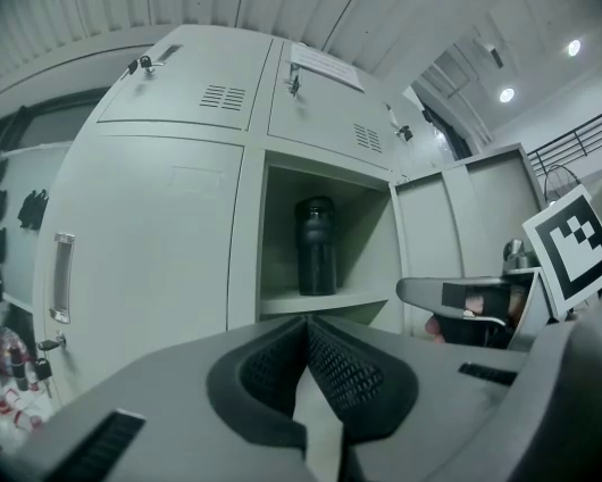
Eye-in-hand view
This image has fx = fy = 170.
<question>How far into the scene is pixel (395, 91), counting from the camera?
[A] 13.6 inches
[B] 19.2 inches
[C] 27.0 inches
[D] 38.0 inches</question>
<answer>[B] 19.2 inches</answer>
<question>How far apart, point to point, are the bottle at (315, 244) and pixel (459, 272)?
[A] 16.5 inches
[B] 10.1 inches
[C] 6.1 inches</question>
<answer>[B] 10.1 inches</answer>
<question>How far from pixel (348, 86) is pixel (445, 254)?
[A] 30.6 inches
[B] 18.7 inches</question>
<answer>[B] 18.7 inches</answer>
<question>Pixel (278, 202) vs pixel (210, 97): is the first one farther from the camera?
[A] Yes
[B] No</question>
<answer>[A] Yes</answer>
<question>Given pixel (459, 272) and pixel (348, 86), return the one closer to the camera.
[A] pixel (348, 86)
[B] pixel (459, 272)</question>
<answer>[B] pixel (459, 272)</answer>
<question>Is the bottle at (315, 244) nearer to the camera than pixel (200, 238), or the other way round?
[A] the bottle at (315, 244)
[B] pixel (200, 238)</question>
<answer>[B] pixel (200, 238)</answer>
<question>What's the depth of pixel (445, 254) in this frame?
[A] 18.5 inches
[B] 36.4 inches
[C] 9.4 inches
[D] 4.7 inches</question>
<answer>[C] 9.4 inches</answer>
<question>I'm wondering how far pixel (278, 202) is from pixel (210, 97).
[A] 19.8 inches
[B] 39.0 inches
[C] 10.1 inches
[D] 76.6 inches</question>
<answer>[C] 10.1 inches</answer>
